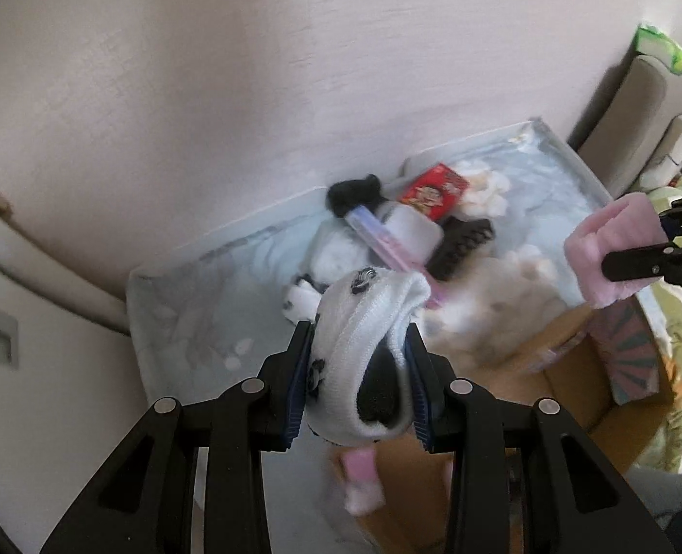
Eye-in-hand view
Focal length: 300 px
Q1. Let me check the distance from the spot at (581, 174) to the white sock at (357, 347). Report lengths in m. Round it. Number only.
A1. 0.47

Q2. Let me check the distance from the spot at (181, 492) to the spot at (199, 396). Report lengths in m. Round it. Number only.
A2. 0.26

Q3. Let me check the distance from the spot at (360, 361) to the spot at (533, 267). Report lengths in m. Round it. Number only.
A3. 0.32

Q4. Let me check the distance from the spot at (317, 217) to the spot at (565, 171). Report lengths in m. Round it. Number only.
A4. 0.39

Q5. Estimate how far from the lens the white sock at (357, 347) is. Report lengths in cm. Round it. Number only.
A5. 9

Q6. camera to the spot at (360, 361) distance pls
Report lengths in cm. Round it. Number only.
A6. 9

